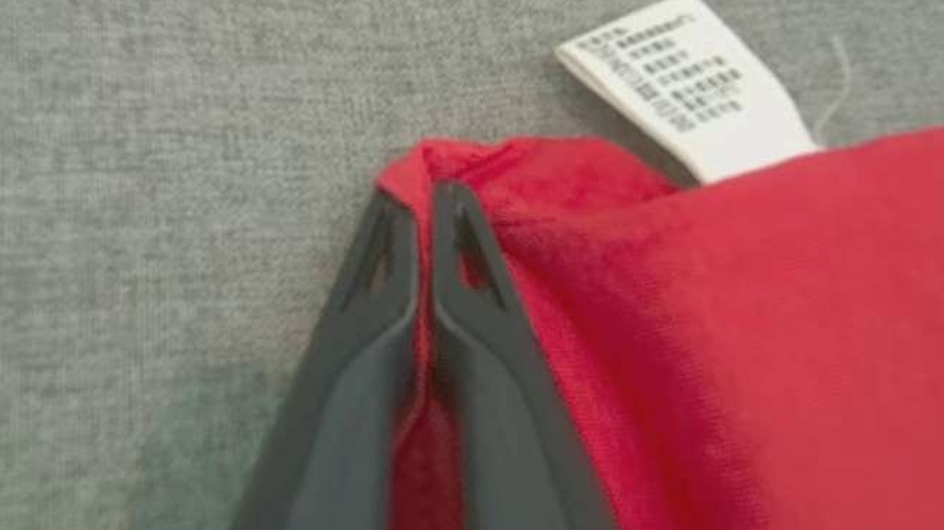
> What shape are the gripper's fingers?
They are long and taper towards narrow, rounded tips.
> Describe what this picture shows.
Two dark gripper fingers are pinching a corner of a piece of red fabric with a white printed tag, lying on a grey woven-looking surface.
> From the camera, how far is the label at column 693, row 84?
0.102 m
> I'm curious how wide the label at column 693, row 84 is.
0.030 m
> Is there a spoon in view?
No, there isn't one.
